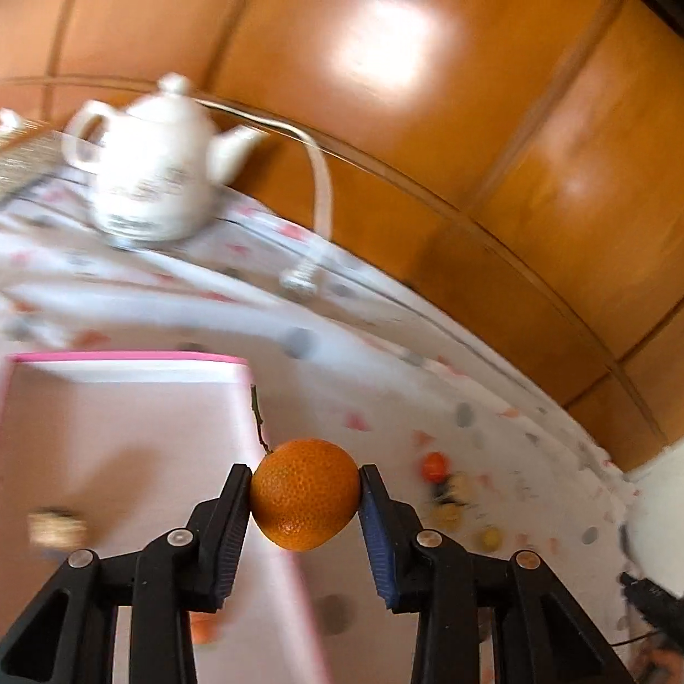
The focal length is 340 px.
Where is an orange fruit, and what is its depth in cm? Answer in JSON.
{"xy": [303, 486], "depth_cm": 9.6}
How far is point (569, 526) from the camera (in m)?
0.352
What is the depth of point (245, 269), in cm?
37.7
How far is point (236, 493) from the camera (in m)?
0.096
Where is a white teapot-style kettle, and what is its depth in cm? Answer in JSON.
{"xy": [160, 165], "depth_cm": 26.8}
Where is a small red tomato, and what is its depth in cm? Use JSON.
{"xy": [435, 466], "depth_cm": 29.8}
